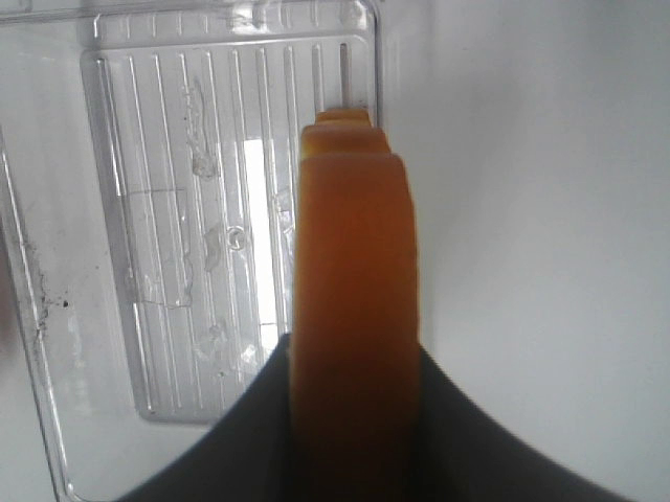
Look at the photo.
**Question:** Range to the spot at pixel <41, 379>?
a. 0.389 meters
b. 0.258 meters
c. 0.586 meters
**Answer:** b

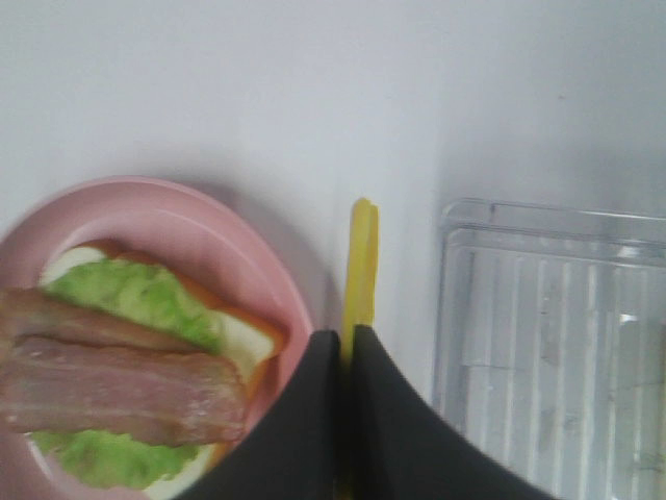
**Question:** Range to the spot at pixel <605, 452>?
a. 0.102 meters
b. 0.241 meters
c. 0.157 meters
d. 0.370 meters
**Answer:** b

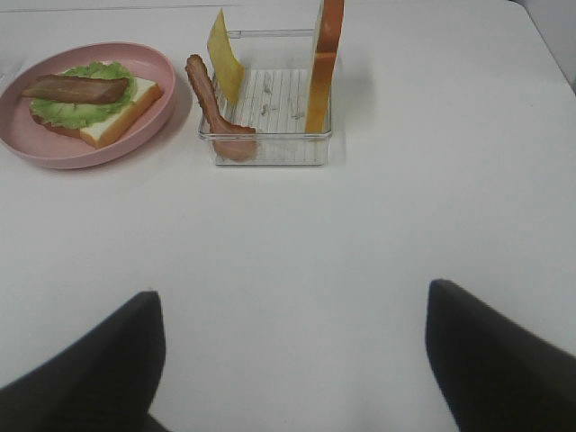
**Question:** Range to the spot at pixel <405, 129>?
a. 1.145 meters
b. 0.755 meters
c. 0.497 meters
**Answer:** c

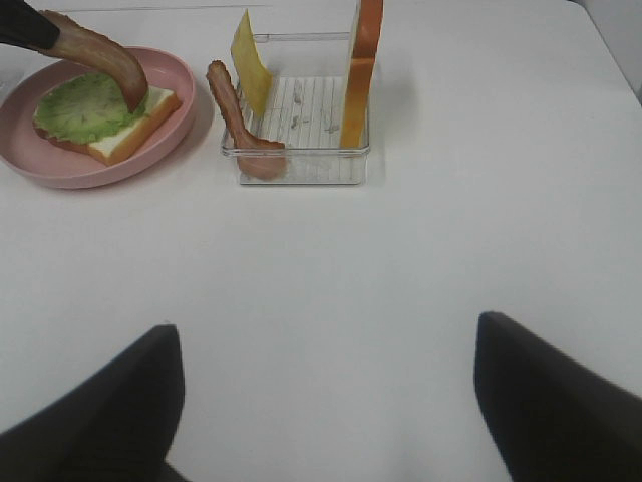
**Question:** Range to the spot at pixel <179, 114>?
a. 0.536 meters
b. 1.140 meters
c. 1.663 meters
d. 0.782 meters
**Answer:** a

